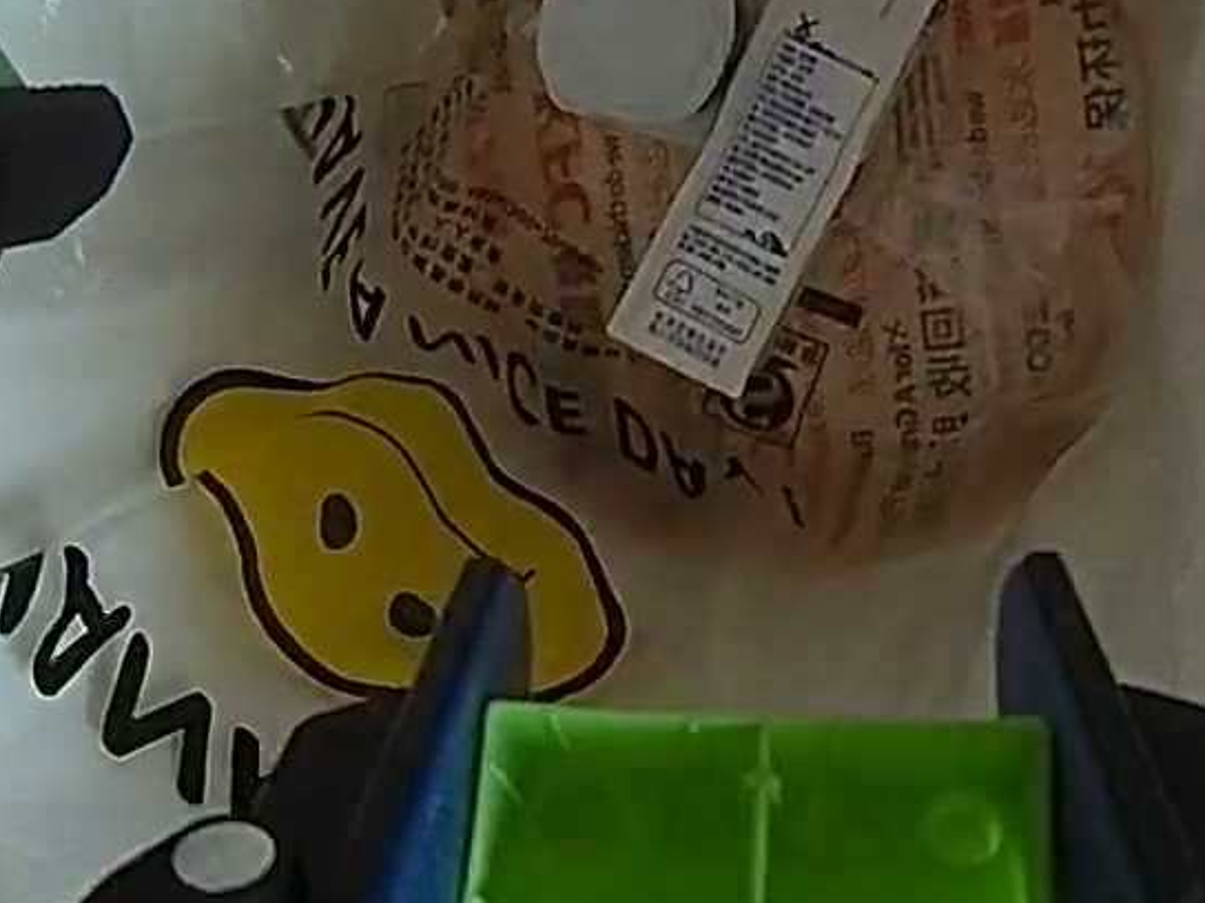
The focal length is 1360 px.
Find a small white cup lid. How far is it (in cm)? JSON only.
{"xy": [632, 29], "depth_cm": 32.3}
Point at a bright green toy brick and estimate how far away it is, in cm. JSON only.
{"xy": [765, 870], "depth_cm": 9.1}
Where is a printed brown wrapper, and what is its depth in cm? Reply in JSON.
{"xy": [997, 195], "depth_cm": 35.9}
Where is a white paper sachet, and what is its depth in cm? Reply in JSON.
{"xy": [776, 173], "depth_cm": 32.6}
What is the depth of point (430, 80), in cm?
33.7
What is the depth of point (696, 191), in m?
0.329
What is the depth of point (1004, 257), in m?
0.360
